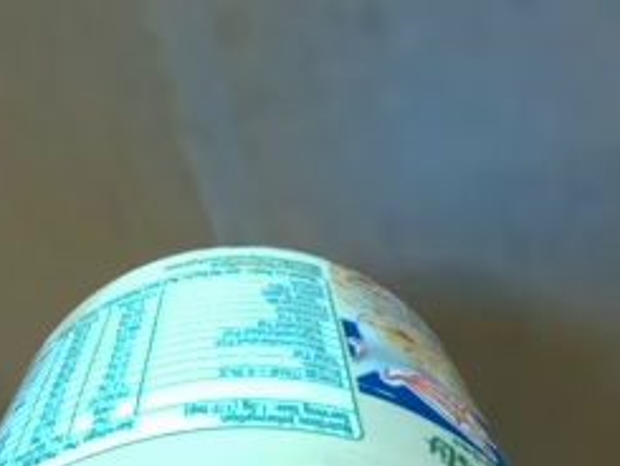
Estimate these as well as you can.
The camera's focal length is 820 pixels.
What's the distance between the green-lidded container @ 226,419 and point 552,117?

Close to 4.1 inches.

From the camera, how far is point 148,87?

I'd say 7.3 inches.

Along the viewing direction, how far away is the green-lidded container @ 226,419?

Roughly 2.9 inches.

